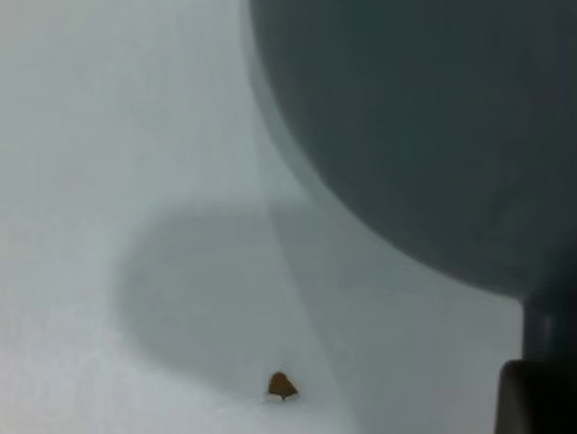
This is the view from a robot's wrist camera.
<question>How far does the camera sit from the spot at (x=208, y=242)?</question>
<answer>approx. 173 mm</answer>
<question>Can you tell how far the spot at (x=83, y=116) is from the camera?</question>
<answer>approx. 172 mm</answer>
<question>Where along the depth axis is the spot at (x=437, y=323), counting from the camera?</question>
<answer>approx. 178 mm</answer>
<question>What's the camera depth reading for the spot at (x=77, y=334)?</question>
<answer>approx. 167 mm</answer>
<question>The spot at (x=127, y=156) is less than 100 mm from camera, true? Answer yes or no.</question>
<answer>no</answer>
<question>Where along the depth axis is the spot at (x=122, y=381), counting from the camera?</question>
<answer>approx. 166 mm</answer>
<question>Using depth, how far is the spot at (x=437, y=323) from the spot at (x=142, y=227)?</question>
<answer>approx. 57 mm</answer>
<question>Guess how far the spot at (x=142, y=227) is from the lens.</question>
<answer>approx. 171 mm</answer>
